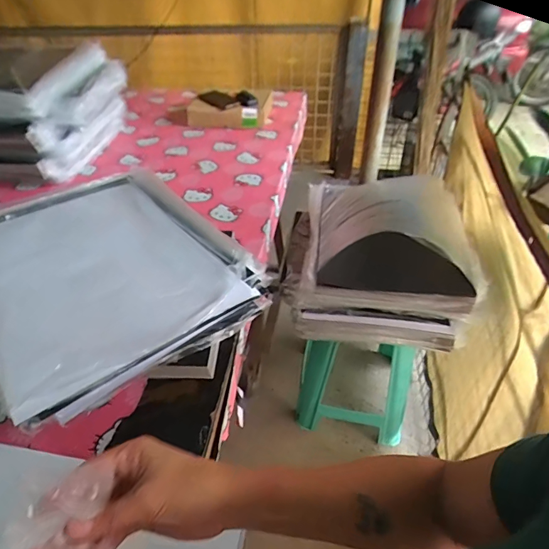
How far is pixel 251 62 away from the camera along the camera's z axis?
1.979 m

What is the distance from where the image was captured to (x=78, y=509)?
0.945 feet

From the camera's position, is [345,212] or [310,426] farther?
[310,426]

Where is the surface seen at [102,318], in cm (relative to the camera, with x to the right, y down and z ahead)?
(-28.7, 7.4, 69.5)

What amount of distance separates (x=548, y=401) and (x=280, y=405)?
3.379 feet

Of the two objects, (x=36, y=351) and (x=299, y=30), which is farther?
(x=299, y=30)

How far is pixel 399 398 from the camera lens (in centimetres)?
159.2

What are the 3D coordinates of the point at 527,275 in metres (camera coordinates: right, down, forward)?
(0.541, 0.002, 0.939)

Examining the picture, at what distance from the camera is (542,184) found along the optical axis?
1.088 meters

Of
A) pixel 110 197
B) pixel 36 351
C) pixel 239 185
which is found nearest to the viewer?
pixel 36 351

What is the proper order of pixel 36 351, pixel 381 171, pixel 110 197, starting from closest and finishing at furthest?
pixel 36 351 < pixel 110 197 < pixel 381 171

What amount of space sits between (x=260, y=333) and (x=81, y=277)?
107.5 cm

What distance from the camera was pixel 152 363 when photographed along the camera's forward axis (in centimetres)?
61.8

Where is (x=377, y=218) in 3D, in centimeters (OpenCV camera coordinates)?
(27.9, -15.3, 117.9)

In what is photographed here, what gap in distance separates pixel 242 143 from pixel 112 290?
819 millimetres

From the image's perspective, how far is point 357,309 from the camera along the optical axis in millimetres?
1139

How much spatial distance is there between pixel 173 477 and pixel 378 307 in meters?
0.891

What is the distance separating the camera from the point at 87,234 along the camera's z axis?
2.704 ft

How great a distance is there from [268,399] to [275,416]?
76 millimetres

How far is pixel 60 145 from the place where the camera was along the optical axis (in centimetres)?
117.4

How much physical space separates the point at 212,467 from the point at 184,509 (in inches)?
1.43

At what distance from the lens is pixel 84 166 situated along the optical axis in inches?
51.69

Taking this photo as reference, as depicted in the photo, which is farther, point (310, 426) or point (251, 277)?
point (310, 426)
